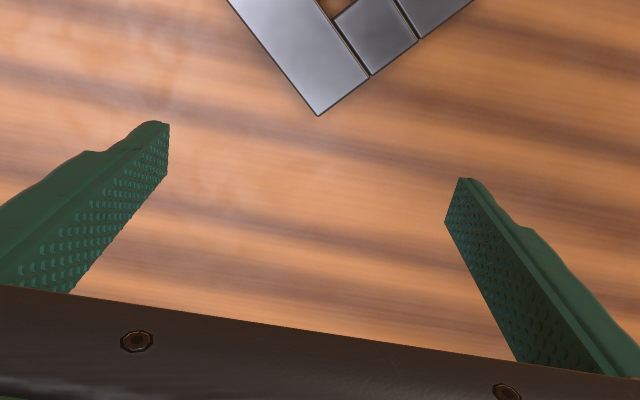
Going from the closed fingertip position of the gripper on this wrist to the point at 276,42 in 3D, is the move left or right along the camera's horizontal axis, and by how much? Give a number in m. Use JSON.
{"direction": "left", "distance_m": 0.022}

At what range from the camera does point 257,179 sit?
308 mm

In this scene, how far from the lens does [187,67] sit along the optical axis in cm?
27.8

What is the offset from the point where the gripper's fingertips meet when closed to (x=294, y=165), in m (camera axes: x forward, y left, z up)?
(0.096, 0.014, 0.012)

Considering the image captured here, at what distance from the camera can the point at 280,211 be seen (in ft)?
1.042

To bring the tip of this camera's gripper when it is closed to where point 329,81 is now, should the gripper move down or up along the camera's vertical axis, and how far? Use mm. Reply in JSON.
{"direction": "up", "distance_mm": 59}

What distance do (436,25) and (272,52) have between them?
3.71 inches

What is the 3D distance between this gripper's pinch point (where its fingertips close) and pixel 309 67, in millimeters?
91

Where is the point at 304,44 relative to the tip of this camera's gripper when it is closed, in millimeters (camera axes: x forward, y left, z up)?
(57, 6, 78)

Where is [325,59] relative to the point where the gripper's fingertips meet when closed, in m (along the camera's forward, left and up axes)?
(0.060, -0.006, 0.070)

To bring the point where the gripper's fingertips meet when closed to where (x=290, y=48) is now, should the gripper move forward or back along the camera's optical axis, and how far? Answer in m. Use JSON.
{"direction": "forward", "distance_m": 0.058}

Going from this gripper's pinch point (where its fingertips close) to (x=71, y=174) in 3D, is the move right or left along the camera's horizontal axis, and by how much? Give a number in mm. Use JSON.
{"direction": "left", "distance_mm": 71}

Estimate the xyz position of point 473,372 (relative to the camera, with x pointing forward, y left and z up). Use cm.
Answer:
(7.7, -2.6, -2.9)

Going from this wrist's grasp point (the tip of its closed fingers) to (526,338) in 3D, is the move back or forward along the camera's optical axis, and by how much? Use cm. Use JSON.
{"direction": "back", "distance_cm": 7.5}

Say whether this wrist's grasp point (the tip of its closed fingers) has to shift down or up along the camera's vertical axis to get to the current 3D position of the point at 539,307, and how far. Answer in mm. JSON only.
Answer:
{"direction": "down", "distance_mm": 41}

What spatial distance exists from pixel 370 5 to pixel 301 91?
0.061 meters

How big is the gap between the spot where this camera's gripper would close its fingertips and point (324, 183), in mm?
101

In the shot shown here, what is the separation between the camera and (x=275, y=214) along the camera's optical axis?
31.9 centimetres

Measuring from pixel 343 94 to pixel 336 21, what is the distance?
0.041 metres

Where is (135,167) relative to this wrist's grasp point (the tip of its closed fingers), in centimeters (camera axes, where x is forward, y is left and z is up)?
(-4.5, 6.2, 0.0)
